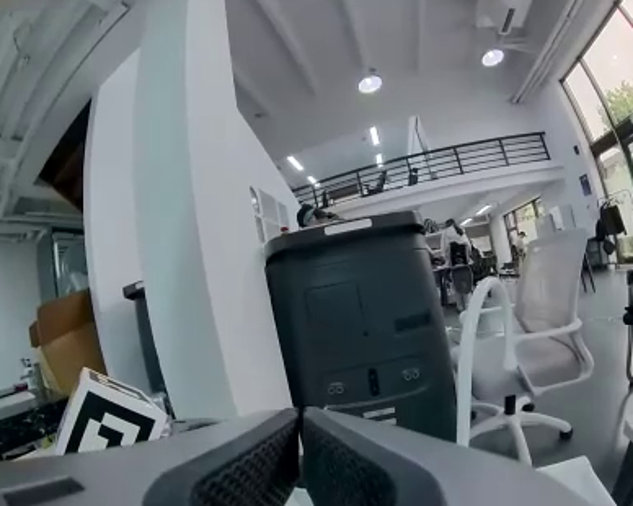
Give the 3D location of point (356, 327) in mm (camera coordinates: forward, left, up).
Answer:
(666, -114, -206)

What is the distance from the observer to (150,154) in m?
0.506

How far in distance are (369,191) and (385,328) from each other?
522.1 centimetres

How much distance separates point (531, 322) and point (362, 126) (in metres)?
5.924

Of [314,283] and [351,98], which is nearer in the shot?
[314,283]

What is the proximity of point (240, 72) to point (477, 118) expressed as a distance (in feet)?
17.135

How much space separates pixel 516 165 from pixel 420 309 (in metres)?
6.240

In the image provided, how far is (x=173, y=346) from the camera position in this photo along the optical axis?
0.455 metres

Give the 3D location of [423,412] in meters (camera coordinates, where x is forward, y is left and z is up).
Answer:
(0.625, -0.334, -0.473)

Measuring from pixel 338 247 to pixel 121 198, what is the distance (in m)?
1.257

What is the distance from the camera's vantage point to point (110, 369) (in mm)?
879

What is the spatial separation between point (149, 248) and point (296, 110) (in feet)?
19.626

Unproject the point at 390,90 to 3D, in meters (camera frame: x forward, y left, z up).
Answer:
(5.161, -1.677, 3.720)

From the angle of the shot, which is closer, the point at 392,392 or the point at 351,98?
the point at 392,392

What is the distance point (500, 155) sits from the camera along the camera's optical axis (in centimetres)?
494.9

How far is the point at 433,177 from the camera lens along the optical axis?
5.430 m

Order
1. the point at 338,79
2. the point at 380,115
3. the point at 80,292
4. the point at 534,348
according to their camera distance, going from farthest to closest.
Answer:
the point at 380,115, the point at 338,79, the point at 80,292, the point at 534,348

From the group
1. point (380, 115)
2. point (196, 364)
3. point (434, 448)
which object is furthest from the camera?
point (380, 115)

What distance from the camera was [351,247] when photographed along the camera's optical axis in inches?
27.30

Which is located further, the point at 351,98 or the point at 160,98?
the point at 351,98

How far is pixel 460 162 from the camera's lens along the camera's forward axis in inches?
205.23

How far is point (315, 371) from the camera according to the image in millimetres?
658

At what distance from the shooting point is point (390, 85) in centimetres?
507.6
